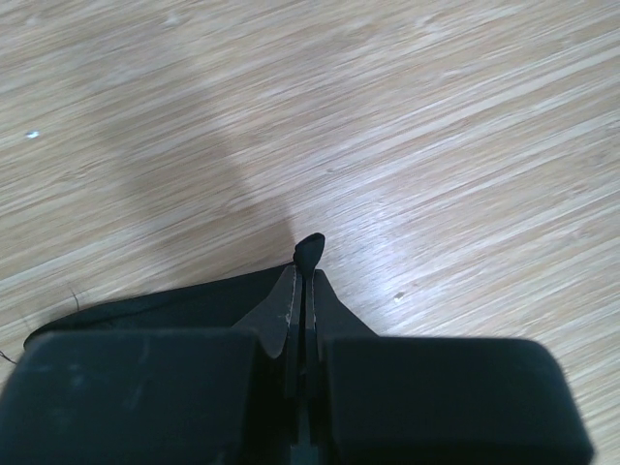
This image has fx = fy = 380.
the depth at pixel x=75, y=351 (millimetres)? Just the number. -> 34
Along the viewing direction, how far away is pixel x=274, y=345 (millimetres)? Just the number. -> 75
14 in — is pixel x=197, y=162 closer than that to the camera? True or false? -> True
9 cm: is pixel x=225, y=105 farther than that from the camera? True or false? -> True
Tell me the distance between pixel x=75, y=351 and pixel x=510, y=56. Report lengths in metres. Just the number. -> 0.19
